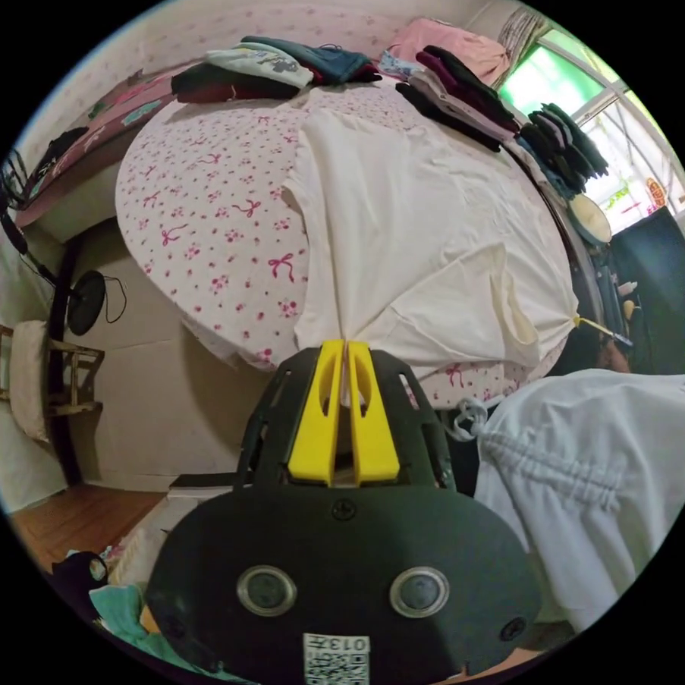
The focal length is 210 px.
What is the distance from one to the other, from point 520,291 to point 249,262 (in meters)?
0.358

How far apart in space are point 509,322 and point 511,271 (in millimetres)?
110

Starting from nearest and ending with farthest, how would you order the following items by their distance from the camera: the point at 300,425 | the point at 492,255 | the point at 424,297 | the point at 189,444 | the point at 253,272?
the point at 300,425
the point at 253,272
the point at 424,297
the point at 492,255
the point at 189,444

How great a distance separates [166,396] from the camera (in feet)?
2.230

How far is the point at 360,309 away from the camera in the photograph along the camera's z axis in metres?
0.177

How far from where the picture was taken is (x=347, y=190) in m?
0.200

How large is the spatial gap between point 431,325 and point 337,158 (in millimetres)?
236

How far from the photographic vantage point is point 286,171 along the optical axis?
0.192m

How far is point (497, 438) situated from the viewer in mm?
173

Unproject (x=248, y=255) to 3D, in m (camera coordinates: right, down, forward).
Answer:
(-0.082, -0.076, 0.166)

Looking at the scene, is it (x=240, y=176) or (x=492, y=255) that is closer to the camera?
(x=240, y=176)

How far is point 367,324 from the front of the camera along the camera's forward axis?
17.9cm

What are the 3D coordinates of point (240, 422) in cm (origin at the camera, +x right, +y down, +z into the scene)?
(-40.0, 31.5, 74.8)

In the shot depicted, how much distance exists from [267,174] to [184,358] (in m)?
0.811

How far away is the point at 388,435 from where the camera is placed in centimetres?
7.0

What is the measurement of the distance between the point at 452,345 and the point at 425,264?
0.089m

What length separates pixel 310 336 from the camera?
164 mm

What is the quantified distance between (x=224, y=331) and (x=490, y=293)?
294mm

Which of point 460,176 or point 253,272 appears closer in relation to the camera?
point 253,272

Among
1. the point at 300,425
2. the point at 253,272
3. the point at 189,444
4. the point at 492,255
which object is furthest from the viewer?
the point at 189,444

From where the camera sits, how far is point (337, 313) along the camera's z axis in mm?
173

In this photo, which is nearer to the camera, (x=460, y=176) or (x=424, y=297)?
(x=424, y=297)

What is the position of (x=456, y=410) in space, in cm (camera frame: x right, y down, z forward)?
(11.7, 7.0, 19.4)
